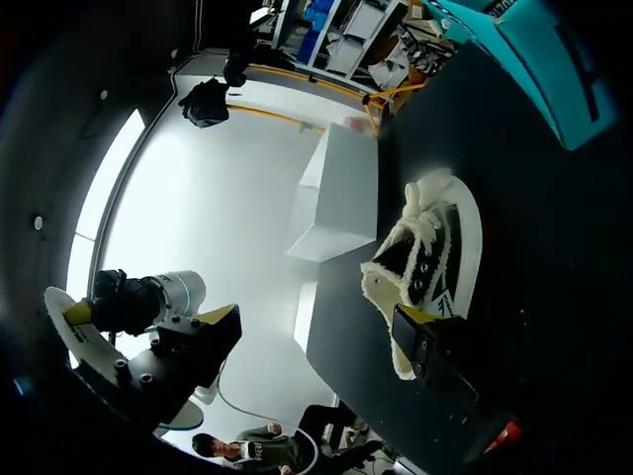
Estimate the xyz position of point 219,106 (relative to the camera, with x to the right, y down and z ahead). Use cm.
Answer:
(-66.6, -86.4, 108.6)

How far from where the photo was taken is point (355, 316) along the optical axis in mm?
436

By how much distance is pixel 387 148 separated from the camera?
1.509 ft

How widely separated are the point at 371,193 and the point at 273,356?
1484mm

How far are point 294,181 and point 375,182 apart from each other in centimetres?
136.9

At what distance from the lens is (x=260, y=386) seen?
131.2 cm

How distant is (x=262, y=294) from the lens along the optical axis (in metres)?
1.496

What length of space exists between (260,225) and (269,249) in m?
0.208

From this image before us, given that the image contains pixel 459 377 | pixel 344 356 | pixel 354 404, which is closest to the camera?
pixel 459 377

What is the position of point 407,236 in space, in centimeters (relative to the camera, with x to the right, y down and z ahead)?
(9.8, 0.1, 21.5)

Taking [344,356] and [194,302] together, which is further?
[344,356]

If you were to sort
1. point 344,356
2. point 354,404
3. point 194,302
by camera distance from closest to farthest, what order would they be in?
1. point 354,404
2. point 194,302
3. point 344,356

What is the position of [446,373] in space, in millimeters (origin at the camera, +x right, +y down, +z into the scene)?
(45, 49, 51)

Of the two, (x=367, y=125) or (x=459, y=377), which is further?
(x=367, y=125)

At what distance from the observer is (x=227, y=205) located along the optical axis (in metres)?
1.555

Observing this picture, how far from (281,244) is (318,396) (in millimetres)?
1381

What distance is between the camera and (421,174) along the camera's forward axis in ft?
1.055

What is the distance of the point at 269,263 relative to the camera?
1562 millimetres

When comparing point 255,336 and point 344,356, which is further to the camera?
point 255,336

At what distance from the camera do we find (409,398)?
0.207 meters

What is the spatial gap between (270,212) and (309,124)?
0.749 metres

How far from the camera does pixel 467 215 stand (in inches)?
7.33

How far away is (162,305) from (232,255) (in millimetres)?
1280
